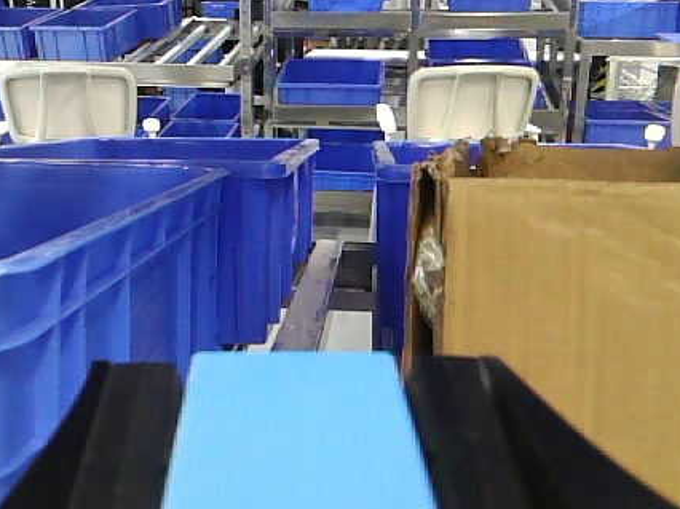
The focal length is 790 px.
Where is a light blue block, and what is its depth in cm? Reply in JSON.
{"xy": [299, 503], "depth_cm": 8.2}
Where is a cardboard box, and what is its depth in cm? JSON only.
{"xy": [629, 276], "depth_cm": 34.2}
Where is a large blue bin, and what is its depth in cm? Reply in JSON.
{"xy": [267, 192], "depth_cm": 68.1}
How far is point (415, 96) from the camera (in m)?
2.19
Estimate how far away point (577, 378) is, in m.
0.35
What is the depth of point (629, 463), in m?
0.35
